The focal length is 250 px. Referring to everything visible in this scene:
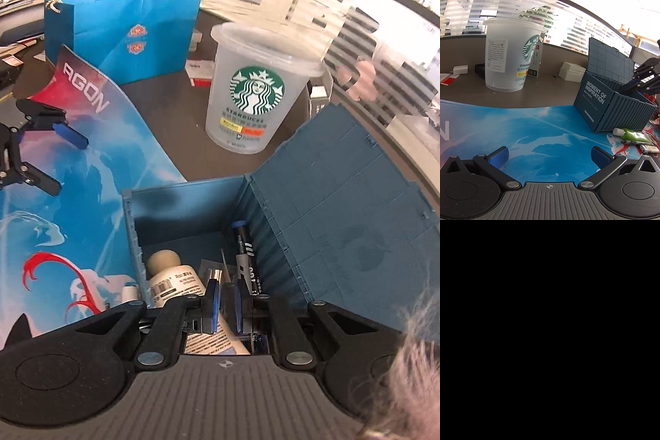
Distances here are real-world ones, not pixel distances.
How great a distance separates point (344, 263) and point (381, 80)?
2147 millimetres

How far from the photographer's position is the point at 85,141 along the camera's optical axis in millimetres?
309

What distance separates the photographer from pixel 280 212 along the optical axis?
194mm

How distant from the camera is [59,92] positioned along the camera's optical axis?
361 millimetres

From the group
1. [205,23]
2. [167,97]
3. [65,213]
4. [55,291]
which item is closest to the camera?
[55,291]

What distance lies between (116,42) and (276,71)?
1.014ft

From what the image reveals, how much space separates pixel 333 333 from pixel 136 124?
1.239ft

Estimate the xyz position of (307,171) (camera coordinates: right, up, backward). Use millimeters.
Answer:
(66, 36, -180)

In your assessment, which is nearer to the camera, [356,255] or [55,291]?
[356,255]

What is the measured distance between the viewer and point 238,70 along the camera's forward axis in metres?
0.27

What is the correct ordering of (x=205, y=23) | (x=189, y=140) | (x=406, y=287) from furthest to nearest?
(x=205, y=23)
(x=189, y=140)
(x=406, y=287)

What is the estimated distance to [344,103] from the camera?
0.35m

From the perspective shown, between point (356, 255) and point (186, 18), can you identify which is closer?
point (356, 255)

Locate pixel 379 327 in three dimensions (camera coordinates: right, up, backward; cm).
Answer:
(5.1, -3.4, -6.4)

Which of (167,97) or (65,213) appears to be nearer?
(65,213)

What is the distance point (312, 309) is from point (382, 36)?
8.006 feet

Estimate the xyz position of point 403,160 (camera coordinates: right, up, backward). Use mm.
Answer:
(276, 92, -300)

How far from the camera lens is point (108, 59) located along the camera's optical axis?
0.37 meters

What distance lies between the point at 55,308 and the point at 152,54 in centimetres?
48.6

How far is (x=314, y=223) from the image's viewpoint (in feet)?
0.57

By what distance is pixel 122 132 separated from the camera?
34.7cm

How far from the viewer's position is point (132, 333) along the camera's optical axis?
74mm

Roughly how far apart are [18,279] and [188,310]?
0.756 ft
